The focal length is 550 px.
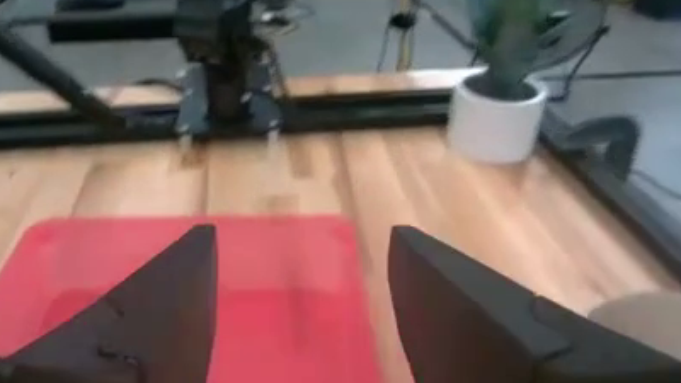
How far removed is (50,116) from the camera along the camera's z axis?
0.671m

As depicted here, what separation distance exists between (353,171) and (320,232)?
20.1 centimetres

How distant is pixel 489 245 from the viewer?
52.5cm

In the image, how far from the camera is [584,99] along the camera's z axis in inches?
118.17

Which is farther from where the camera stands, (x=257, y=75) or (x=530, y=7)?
(x=257, y=75)

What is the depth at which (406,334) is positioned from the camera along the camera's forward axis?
101 millimetres

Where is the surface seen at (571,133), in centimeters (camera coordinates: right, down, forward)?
(24.9, -6.5, 64.5)

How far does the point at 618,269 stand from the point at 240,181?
35.9 centimetres

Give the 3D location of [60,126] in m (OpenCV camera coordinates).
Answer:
(-0.357, -0.082, 0.656)

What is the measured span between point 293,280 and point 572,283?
22.9 cm

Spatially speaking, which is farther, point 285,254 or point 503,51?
point 503,51

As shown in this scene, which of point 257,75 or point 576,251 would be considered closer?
point 576,251

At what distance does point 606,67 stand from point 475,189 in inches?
125.97

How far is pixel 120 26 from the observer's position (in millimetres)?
939

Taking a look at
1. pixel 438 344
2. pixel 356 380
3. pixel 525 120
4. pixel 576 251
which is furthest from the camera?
pixel 525 120

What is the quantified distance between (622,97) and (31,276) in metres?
3.154

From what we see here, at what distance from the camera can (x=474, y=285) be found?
83 millimetres

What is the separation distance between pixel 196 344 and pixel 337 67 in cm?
325.4

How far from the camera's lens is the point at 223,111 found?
662 mm

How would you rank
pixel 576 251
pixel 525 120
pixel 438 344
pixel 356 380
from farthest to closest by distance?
pixel 525 120, pixel 576 251, pixel 356 380, pixel 438 344

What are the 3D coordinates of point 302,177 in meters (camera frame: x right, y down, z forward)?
(-0.044, -0.015, 0.607)

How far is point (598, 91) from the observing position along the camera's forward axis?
3.104m

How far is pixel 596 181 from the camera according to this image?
0.598 metres
